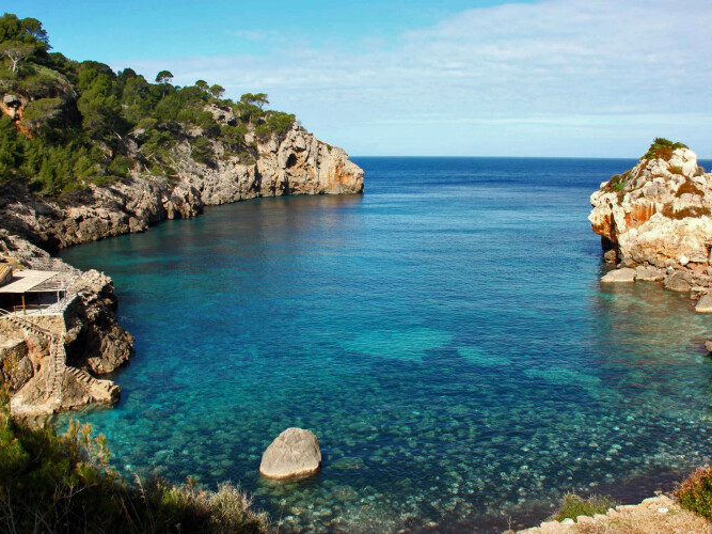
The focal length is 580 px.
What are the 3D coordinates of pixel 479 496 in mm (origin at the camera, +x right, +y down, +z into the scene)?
(5192, 9597, 24369)

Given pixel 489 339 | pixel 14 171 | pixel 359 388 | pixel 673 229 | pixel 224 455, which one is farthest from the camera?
pixel 14 171

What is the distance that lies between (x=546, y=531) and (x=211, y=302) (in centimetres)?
3961

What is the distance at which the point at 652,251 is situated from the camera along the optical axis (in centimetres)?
6130

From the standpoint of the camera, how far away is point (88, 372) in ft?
119

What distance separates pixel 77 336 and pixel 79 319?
3.99ft

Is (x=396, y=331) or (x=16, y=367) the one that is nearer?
(x=16, y=367)

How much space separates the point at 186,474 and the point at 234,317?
77.5 feet

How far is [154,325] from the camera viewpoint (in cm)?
4677

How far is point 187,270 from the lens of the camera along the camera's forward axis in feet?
216

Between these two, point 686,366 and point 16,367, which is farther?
point 686,366

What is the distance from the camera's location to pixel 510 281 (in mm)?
59837

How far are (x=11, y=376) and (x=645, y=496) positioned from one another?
31325 mm

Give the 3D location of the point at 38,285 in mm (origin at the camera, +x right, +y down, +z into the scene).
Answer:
(-19428, 1151, 36109)

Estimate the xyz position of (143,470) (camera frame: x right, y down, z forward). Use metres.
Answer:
(-9.54, 9.14, 26.40)

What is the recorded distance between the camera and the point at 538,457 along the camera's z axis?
27.1 m

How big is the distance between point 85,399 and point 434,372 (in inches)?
811

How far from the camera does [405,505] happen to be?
78.0ft

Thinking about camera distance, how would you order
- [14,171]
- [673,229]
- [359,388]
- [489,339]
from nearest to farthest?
[359,388], [489,339], [673,229], [14,171]

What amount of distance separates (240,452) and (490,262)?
155ft

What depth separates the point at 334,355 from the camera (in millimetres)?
40248

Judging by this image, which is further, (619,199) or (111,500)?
(619,199)

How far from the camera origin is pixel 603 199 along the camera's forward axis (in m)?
68.0
